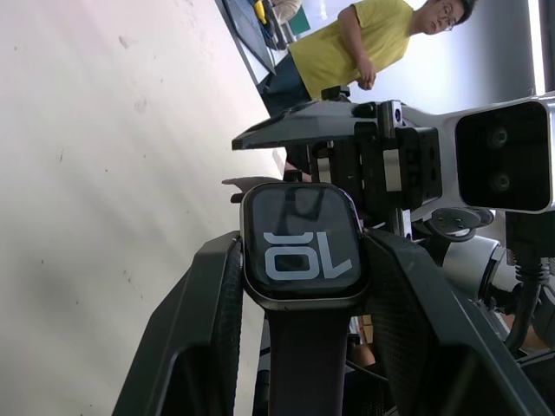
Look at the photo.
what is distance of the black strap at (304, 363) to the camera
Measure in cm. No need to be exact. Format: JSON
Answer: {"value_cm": 9}
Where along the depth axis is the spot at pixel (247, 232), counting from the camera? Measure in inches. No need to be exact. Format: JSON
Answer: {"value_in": 4}
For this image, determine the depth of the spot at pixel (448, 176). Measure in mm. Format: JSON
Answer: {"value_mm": 158}
